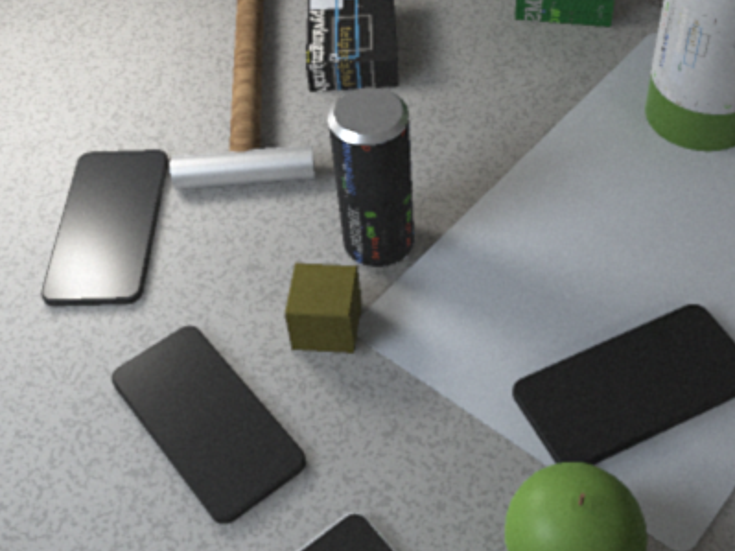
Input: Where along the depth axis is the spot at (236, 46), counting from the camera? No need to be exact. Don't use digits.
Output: Nine hundred six millimetres
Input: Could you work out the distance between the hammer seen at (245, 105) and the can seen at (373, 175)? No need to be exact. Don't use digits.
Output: Two hundred four millimetres
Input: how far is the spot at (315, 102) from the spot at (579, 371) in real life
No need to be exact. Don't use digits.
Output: Three hundred thirty-seven millimetres
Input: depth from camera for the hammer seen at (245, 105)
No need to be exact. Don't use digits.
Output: Eight hundred fifty-three millimetres
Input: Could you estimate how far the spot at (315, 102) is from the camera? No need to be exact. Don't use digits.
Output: Eight hundred eighty-eight millimetres
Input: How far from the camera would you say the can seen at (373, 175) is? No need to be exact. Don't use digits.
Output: Six hundred ninety-two millimetres
